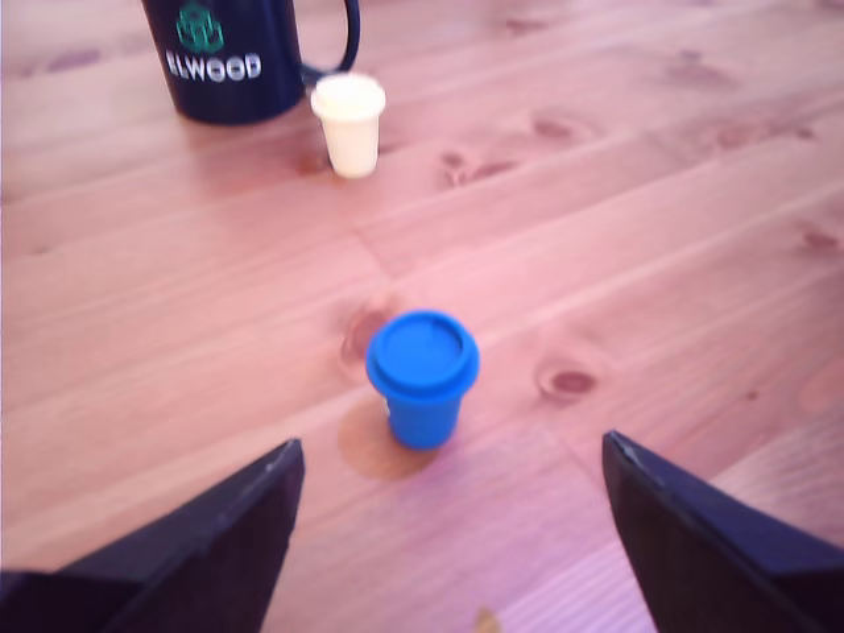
The black cup at (238, 54) and the cream capsule at (351, 123) sit about 0.086 meters from each other.
The distance from the camera to the bright blue capsule at (423, 376) is 0.181 meters.
Measured across, the bright blue capsule at (423, 376) comes to 0.034 meters.
Taking depth into account, the wooden table at (634, 223) and the bright blue capsule at (423, 376) are 0.170 meters apart.
Seen from the camera, the cream capsule at (351, 123) lies at a depth of 0.294 meters.
